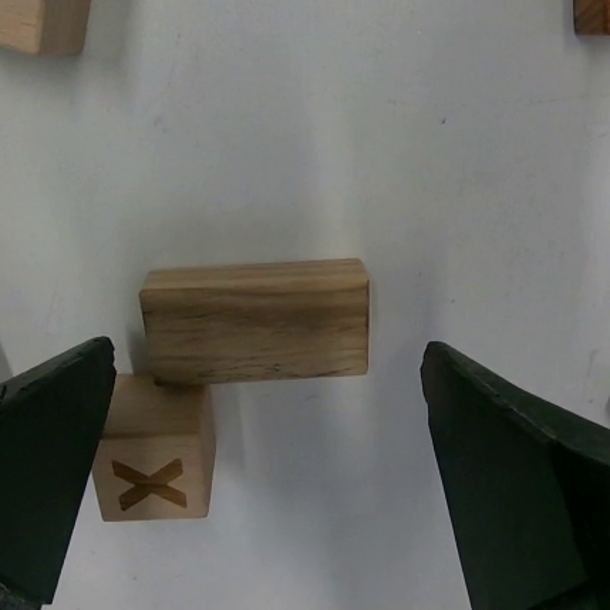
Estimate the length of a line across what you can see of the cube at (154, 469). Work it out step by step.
Real size ≈ 3.7 cm
Edge pixels: (154, 383), (154, 518)
Size in pixels = 518 - 383 = 135 px
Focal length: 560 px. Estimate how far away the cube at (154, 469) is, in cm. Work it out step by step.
Depth = focal length · real size / size in pixels = 560 · 3.7 / 135 = 15.3 cm
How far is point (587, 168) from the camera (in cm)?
14.8
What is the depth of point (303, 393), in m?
0.174
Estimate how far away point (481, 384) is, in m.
0.109
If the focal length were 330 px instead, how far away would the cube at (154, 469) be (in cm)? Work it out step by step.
Depth = focal length · real size / size in pixels = 330 · 3.7 / 135 = 9.0 cm
